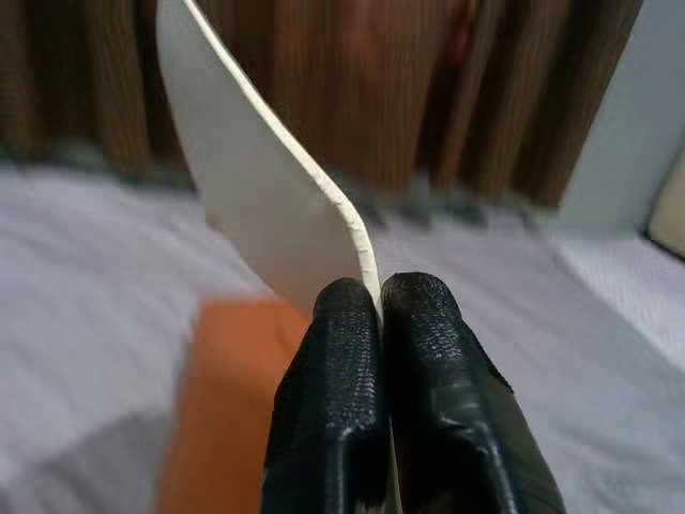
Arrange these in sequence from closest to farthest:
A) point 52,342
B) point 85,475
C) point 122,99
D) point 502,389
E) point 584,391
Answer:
point 502,389, point 85,475, point 52,342, point 584,391, point 122,99

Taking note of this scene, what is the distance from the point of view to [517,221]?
3.500 ft

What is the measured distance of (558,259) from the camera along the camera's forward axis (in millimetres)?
919

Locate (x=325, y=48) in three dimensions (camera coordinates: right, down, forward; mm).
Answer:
(-41, -398, 821)

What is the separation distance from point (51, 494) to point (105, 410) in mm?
82

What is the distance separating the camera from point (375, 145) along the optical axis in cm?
84.4

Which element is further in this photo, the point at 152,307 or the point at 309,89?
the point at 309,89

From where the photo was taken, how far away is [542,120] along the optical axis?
3.133 feet

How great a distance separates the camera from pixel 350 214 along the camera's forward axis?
0.104 meters

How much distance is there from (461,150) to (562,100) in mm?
235

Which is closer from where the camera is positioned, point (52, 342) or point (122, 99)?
point (52, 342)

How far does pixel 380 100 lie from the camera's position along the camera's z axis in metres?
0.806

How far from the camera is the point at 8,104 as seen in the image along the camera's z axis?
73.2 cm

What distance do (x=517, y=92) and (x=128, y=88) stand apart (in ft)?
2.410

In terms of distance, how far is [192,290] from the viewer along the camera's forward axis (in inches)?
23.43

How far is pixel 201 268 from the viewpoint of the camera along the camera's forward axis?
64.4 centimetres

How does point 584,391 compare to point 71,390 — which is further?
point 584,391

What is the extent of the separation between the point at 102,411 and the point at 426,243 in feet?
2.101

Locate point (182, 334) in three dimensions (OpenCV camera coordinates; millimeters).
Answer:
(-200, 94, 522)

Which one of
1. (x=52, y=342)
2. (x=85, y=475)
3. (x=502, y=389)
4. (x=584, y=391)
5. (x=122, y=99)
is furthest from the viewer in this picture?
(x=122, y=99)

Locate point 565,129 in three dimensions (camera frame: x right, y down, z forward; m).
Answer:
(0.469, -0.275, 0.922)

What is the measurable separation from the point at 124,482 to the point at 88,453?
0.149 feet

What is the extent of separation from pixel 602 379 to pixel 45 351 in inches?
27.90
